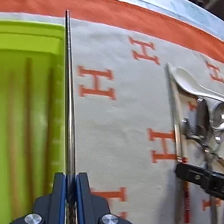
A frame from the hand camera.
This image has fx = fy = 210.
Which one is deeper in the image, the spot at [41, 174] or the spot at [152, 88]? Probably the spot at [152, 88].
Of the two, the spot at [22, 199] and the green tray at pixel [14, 37], which one is farther back? The more distant is the green tray at pixel [14, 37].
How far is the green tray at pixel [14, 37] to the spot at [159, 222]? Roughly 0.283 meters.
Which is the closer of the two, the spot at [219, 2] or the spot at [14, 24]? The spot at [14, 24].
Camera distance of the spot at [159, 222]? About 0.226 meters.
Tell me how far into the scene the spot at [128, 135] sits, measured from the camera. Approximately 0.250 meters.
dist the spot at [219, 2] to the spot at [128, 135]? About 1.052 meters, straight-line.
